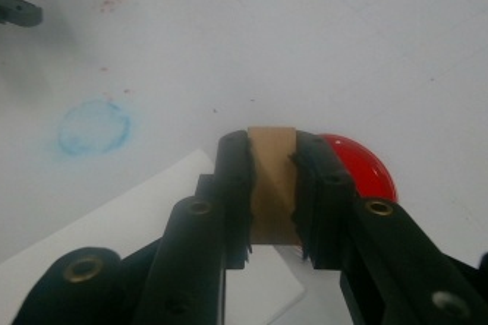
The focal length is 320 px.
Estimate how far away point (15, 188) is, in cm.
19.8
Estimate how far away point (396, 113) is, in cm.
23.3
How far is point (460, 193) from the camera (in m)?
0.205
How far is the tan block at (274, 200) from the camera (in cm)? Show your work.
Actual size ~ 3.5 cm
Opposite edges: (271, 127), (276, 243)
Size in the image = sqrt((276 - 271)**2 + (243 - 127)**2) = 116 px
Distance = focal length * actual size / size in the image = 320 * 3.5 / 116 = 9.7 cm
